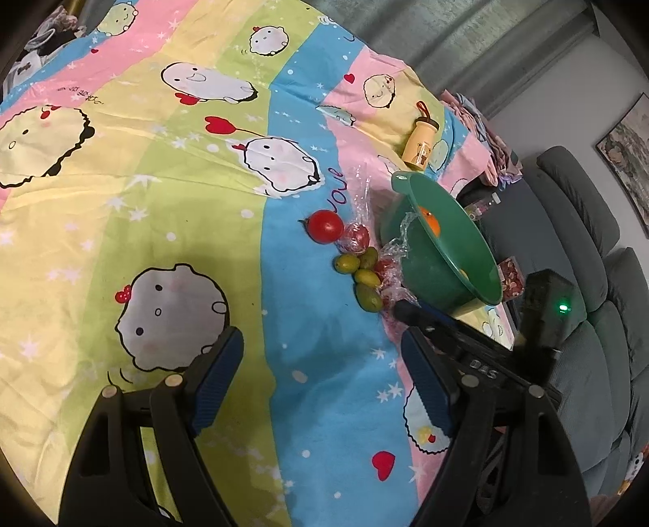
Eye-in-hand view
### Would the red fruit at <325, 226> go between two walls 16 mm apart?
nope

